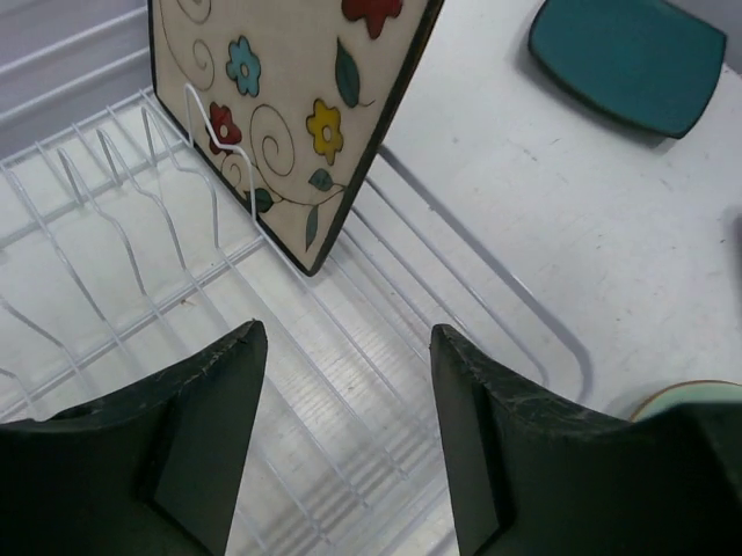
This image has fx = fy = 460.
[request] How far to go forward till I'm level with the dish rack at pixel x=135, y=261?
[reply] ~13.7 centimetres.
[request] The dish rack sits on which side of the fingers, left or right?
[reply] Left.
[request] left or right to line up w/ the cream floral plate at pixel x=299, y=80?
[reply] Left.
